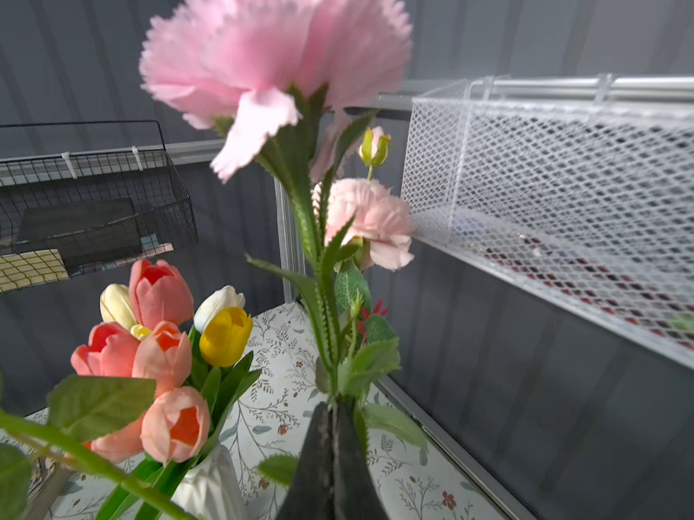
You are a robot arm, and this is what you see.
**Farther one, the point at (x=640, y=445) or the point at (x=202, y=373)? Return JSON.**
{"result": "point at (x=640, y=445)"}

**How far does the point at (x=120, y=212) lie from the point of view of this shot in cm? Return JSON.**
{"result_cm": 44.9}

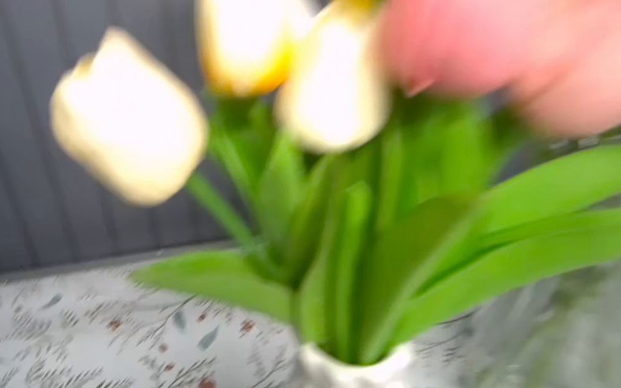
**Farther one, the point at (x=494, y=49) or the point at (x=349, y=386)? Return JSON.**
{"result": "point at (x=349, y=386)"}

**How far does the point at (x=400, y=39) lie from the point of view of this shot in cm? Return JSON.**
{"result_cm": 12.0}

